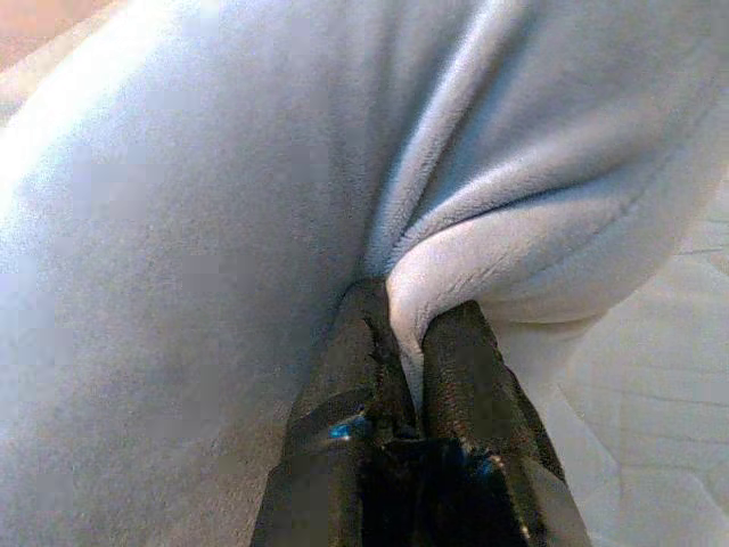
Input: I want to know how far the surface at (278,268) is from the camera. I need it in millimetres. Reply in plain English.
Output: The range from the camera to the surface at (278,268) is 84 millimetres.
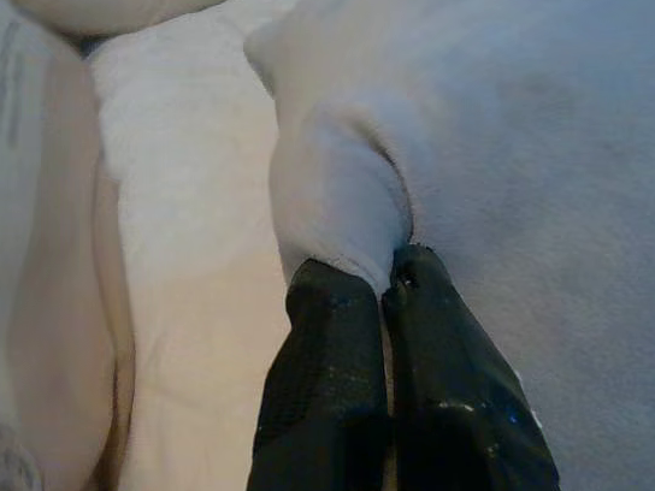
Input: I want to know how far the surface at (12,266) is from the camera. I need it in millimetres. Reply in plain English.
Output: The range from the camera to the surface at (12,266) is 348 millimetres.
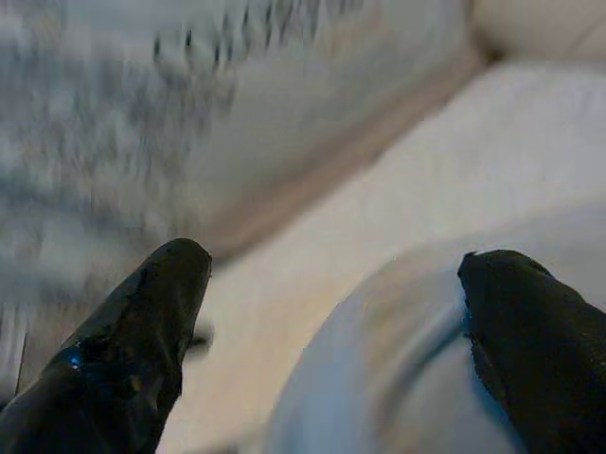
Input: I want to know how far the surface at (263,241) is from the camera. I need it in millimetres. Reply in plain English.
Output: The range from the camera to the surface at (263,241) is 568 millimetres.
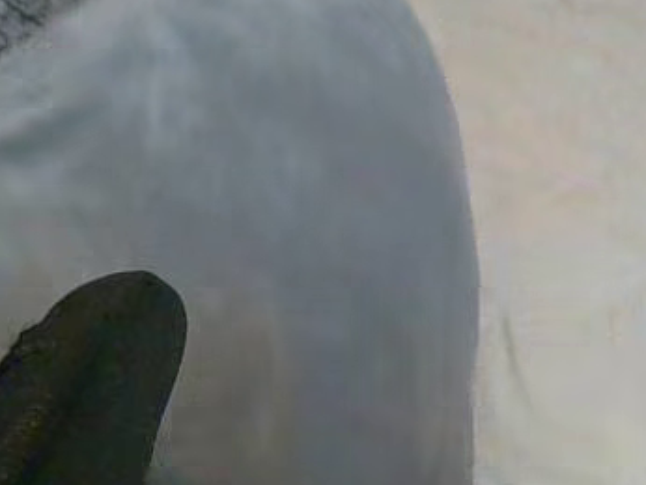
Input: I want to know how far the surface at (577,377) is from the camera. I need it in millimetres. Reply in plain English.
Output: The range from the camera to the surface at (577,377) is 384 millimetres.
